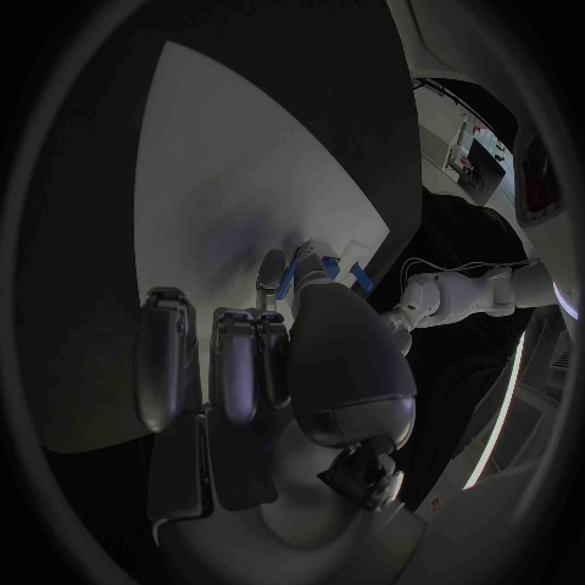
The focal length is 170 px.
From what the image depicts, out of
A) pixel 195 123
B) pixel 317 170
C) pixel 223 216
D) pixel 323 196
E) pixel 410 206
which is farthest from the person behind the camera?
pixel 410 206

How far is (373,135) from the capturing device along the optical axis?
128 mm

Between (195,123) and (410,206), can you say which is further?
(410,206)

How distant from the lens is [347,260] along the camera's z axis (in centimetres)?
25.1

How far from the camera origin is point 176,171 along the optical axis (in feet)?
0.213

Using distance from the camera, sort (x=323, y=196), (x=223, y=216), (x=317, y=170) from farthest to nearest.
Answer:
(x=323, y=196) > (x=317, y=170) > (x=223, y=216)

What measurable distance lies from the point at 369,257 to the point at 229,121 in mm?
348

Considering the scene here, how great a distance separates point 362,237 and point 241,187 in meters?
0.218

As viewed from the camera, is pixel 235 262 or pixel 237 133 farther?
pixel 235 262

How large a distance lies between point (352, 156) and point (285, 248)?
0.100 metres

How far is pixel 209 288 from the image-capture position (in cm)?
12.8

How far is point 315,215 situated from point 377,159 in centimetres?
10.3

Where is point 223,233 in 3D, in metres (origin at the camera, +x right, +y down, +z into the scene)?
(-0.045, -0.033, 0.107)

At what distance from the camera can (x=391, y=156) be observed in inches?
6.46

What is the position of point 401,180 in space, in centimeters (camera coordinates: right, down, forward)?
(19.6, -15.4, 21.8)

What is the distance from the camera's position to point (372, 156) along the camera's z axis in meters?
0.146

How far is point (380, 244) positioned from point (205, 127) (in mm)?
377

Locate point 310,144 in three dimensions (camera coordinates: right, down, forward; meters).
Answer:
(0.016, -0.087, 0.102)

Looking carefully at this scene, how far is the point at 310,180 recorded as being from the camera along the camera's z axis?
0.404ft

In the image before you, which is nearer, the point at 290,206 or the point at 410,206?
the point at 290,206

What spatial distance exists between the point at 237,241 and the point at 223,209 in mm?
26

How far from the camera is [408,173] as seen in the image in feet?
0.714

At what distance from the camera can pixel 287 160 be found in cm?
10.1
